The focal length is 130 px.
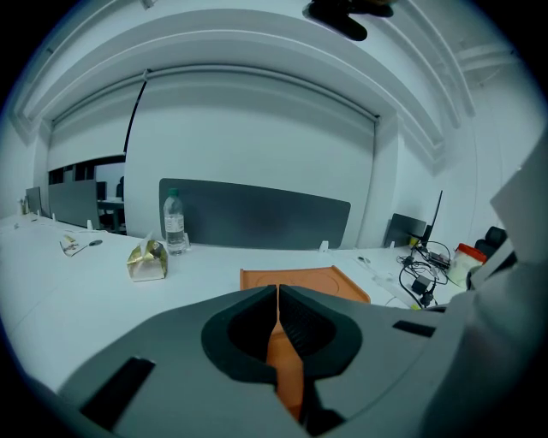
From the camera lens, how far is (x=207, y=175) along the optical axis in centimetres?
66.2

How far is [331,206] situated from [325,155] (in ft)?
1.411

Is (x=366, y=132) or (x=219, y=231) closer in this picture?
(x=219, y=231)

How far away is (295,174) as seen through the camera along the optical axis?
758 mm

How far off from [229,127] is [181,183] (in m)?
0.457

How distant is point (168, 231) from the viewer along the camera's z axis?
36.3 centimetres

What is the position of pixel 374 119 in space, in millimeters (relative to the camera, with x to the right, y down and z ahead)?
(821, -835, 742)

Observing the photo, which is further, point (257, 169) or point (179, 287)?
point (257, 169)

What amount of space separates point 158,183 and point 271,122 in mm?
767

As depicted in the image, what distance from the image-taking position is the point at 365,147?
80.9cm

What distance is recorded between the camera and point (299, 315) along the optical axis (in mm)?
76

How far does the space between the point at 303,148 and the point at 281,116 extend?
0.240m

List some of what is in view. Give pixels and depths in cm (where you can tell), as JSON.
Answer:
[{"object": "box", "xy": [299, 278], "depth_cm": 28.2}, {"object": "water bottle", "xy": [175, 223]}]

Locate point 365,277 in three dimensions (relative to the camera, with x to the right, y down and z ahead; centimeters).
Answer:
(34.6, 21.9, 41.3)

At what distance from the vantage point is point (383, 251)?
69.7 cm

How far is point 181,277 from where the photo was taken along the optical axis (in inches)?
11.83

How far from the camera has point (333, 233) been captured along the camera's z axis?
0.599m

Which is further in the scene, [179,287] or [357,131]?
[357,131]
